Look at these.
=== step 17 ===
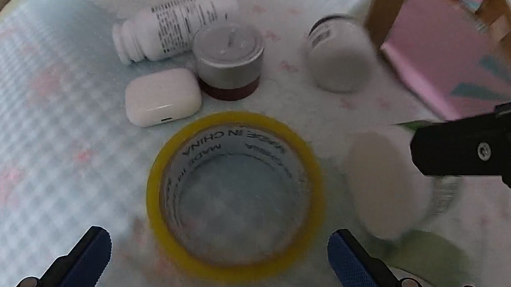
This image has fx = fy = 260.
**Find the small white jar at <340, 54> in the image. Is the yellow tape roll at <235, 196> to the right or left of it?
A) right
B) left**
B

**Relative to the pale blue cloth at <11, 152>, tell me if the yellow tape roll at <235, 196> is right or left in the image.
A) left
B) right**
B

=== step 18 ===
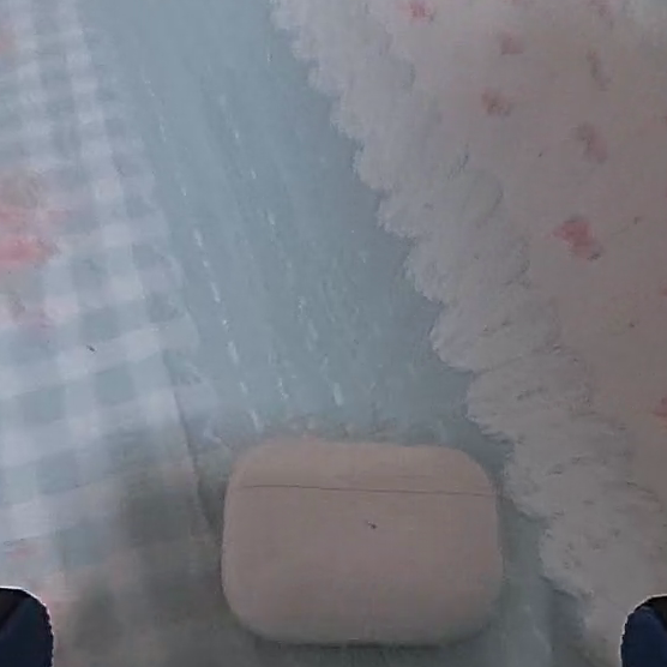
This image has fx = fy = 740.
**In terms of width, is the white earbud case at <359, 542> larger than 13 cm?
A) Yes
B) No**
B

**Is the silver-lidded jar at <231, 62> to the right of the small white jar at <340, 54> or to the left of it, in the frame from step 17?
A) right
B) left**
B

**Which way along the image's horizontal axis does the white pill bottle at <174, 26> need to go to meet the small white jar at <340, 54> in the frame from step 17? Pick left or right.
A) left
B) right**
B

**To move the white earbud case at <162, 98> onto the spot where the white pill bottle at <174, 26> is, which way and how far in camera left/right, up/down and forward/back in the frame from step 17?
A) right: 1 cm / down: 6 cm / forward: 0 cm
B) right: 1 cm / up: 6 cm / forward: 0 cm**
B

